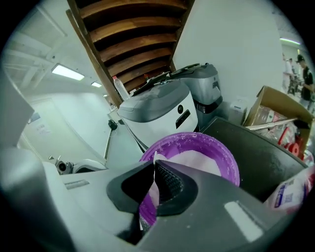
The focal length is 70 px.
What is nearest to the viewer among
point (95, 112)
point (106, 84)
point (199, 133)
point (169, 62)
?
point (199, 133)

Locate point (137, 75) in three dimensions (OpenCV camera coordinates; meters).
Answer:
(-0.343, -0.876, 1.194)

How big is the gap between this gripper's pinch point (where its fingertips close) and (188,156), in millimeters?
111

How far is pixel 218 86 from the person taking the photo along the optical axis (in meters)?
0.680

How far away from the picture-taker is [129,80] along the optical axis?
47.52 inches

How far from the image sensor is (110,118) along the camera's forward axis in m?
3.754

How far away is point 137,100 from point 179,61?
4.535 feet

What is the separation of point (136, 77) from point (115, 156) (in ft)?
6.491

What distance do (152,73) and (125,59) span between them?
24.90 inches

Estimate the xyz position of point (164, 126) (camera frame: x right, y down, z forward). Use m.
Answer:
(0.041, 0.013, 0.390)

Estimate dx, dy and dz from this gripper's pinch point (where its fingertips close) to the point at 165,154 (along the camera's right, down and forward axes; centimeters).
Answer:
(3.1, 2.7, 7.5)

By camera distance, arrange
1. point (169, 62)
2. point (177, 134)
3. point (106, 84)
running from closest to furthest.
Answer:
point (177, 134) → point (106, 84) → point (169, 62)

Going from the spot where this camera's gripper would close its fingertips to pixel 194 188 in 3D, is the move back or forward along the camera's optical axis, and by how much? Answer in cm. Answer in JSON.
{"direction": "back", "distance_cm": 6.5}

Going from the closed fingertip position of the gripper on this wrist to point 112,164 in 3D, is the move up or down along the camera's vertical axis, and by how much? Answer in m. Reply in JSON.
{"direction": "down", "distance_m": 0.976}

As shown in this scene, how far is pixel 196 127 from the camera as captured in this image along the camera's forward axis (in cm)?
62.0

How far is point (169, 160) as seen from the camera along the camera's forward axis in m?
0.191

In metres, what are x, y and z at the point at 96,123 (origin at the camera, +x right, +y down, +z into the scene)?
(-2.217, 0.004, 2.306)

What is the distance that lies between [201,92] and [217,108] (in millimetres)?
380

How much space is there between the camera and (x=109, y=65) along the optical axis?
76.9 centimetres

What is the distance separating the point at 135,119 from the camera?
14.65 inches

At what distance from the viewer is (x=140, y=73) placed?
1.194 m

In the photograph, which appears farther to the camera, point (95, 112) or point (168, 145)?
point (95, 112)

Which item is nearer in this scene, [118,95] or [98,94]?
[118,95]

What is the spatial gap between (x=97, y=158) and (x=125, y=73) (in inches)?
80.44

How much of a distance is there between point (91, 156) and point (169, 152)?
2.072 m

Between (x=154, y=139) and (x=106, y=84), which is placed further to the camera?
(x=106, y=84)

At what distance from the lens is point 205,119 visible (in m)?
0.793
